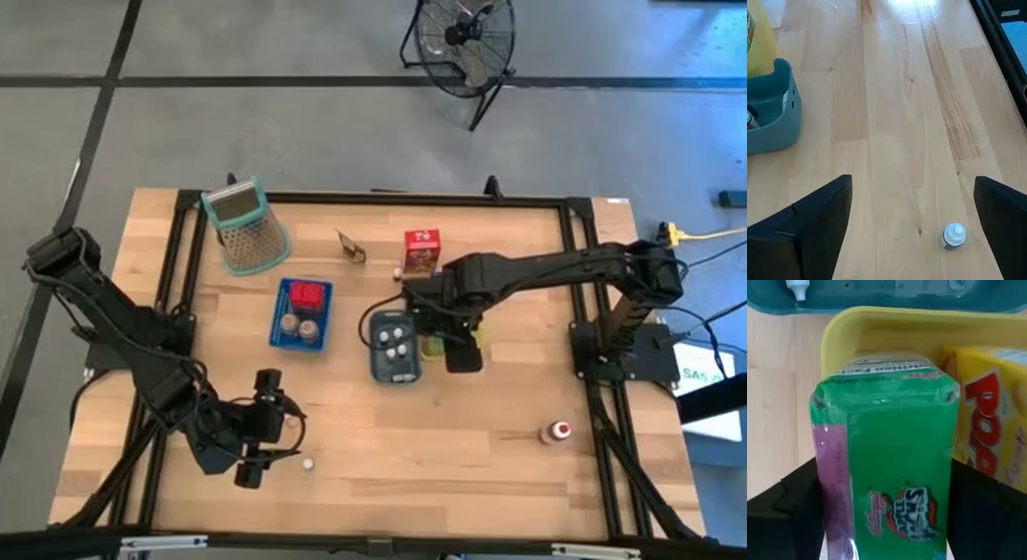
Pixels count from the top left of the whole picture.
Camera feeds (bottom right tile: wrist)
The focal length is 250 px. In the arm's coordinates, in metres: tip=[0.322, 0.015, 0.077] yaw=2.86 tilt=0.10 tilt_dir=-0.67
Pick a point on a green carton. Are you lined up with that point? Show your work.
Green carton: pixel (884, 459)
Going straight down, the gripper lands at: (883, 461)
Error right in the picture ≈ -0.001 m
Error up in the picture ≈ 0.018 m
Picture right, in the arm's axes = (cos(yaw), sin(yaw)) = (cos(2.86), sin(2.86)) = (-0.961, 0.278)
Picture up, in the arm's axes = (-sin(yaw), cos(yaw)) = (-0.278, -0.961)
Move = error right × picture right + error up × picture up = -0.001 × (-0.961, 0.278) + 0.018 × (-0.278, -0.961) = (-0.004, -0.018) m
Goal = tip + move = (0.322, 0.015) + (-0.004, -0.018) = (0.318, -0.003) m
Distance to move = √((-0.004)² + (-0.018)²) = 0.018 m
Lined up (within 0.02 m)? 0.018 < 0.02, so yes
